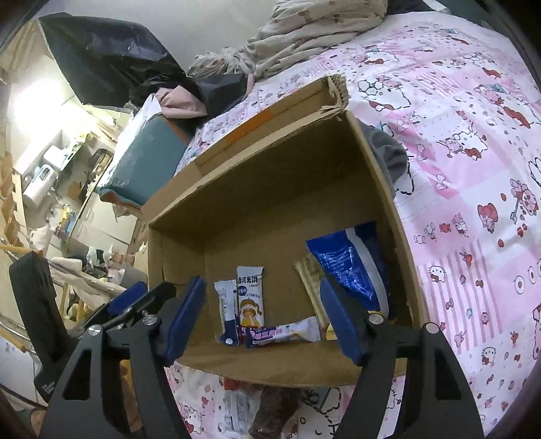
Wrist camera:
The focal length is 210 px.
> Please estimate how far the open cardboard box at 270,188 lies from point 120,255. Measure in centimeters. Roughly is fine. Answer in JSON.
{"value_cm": 241}
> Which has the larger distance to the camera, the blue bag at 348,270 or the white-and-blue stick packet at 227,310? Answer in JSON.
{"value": "white-and-blue stick packet"}
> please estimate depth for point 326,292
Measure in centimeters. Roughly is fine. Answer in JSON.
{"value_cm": 10}
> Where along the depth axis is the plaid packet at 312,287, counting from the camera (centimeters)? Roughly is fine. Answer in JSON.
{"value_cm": 21}
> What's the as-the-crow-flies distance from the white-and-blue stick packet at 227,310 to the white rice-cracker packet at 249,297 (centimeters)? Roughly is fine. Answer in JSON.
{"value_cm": 3}
